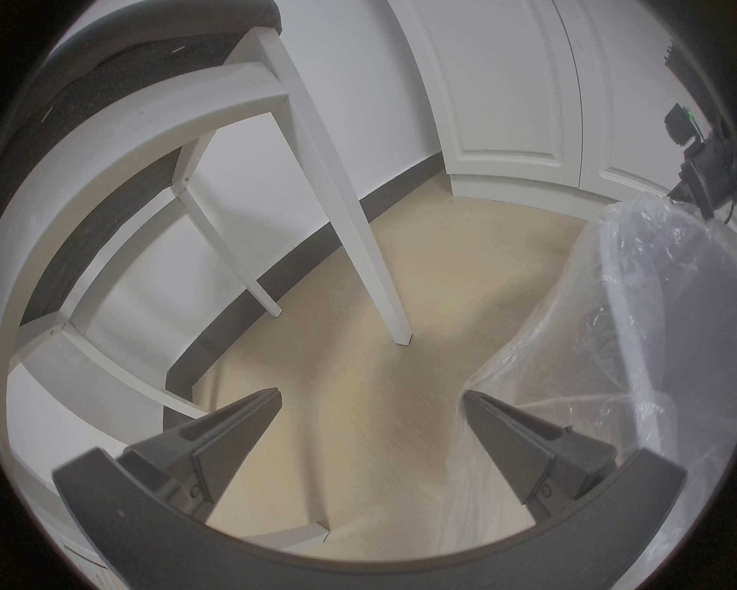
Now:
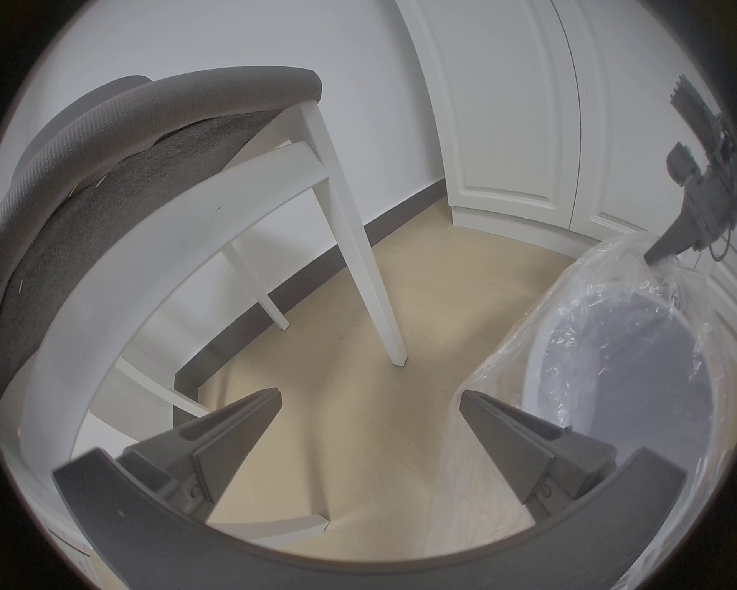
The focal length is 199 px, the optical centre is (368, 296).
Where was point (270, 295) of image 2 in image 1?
[259, 281]
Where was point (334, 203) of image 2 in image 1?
[299, 126]
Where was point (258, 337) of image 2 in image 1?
[251, 327]
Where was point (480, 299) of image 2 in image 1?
[490, 265]
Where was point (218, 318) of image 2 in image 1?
[206, 309]
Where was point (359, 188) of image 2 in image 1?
[349, 161]
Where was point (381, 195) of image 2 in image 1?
[374, 169]
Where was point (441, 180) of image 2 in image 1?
[437, 151]
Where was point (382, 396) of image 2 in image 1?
[385, 382]
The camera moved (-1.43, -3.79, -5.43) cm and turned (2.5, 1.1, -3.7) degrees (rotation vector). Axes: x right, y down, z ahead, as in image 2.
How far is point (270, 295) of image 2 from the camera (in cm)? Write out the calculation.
Same point in image 1: (259, 281)
Lens distortion: too large to triangulate
Estimated depth ≈ 57.0 cm
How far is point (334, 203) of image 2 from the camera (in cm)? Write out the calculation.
Same point in image 1: (299, 126)
Lens distortion: too large to triangulate
Estimated depth ≈ 17.4 cm
